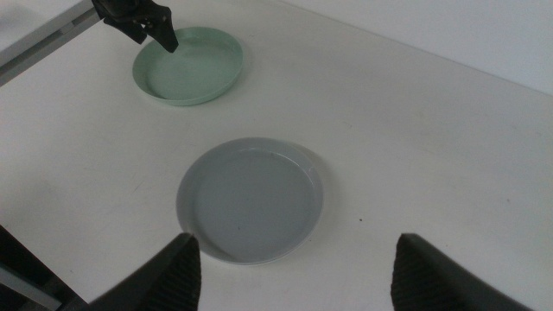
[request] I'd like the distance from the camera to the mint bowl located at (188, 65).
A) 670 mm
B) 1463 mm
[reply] A)
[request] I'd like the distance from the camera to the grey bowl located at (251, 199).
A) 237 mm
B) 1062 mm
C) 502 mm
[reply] C)
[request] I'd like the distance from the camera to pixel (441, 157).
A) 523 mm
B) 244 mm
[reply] A)
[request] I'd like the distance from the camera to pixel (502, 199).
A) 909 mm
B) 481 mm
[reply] B)
